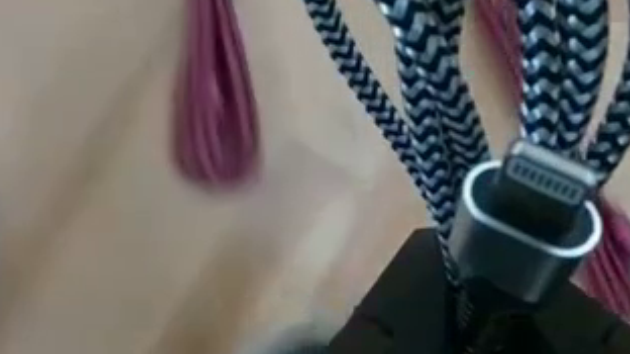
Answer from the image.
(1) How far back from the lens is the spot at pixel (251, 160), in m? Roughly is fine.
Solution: 0.26 m
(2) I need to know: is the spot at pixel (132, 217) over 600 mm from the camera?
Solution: No
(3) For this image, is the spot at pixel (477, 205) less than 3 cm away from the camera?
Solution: No
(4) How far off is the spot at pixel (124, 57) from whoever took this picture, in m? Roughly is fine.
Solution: 0.26 m
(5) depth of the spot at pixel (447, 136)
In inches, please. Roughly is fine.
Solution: 3 in
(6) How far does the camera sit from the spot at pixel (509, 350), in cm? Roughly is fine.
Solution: 8 cm
